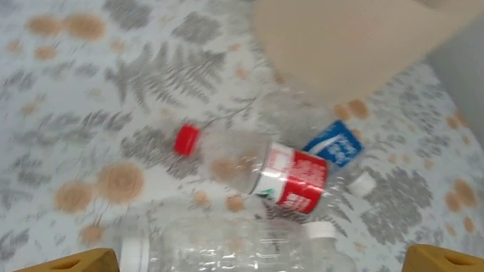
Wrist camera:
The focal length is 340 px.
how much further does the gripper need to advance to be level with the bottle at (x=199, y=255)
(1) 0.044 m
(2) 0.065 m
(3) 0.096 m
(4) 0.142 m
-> 4
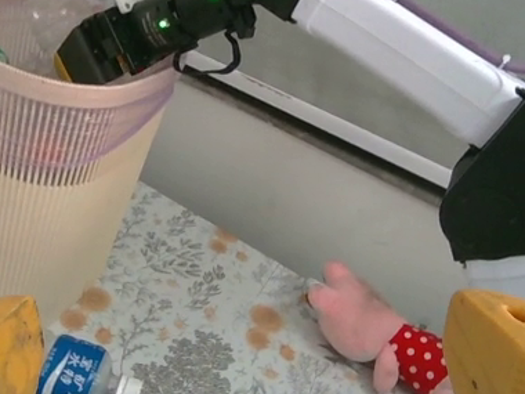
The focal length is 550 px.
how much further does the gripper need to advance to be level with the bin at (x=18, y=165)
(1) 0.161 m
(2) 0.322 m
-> 2
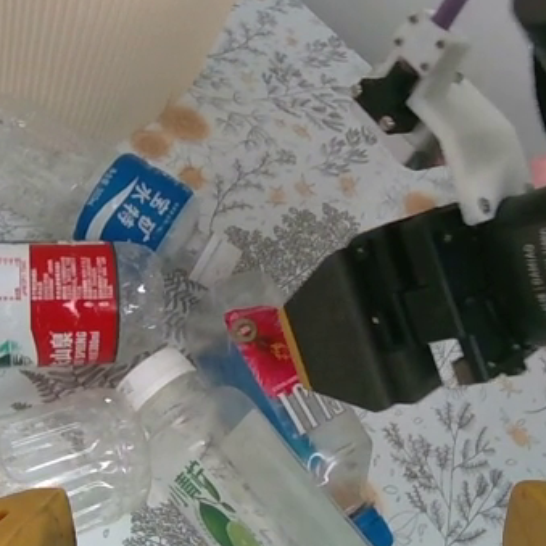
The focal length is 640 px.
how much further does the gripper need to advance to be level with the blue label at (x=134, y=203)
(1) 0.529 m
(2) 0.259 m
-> 2
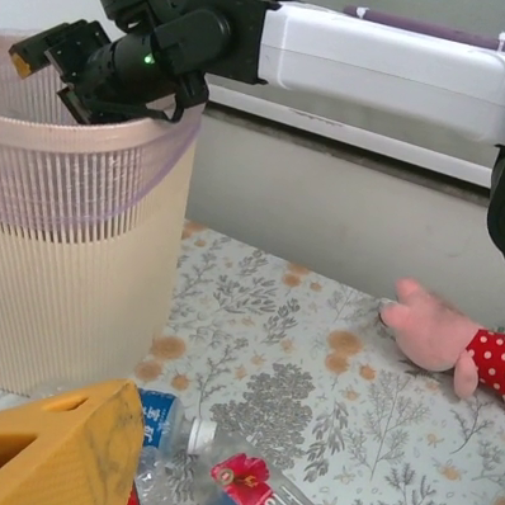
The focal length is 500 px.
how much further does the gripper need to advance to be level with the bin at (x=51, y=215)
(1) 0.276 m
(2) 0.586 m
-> 1
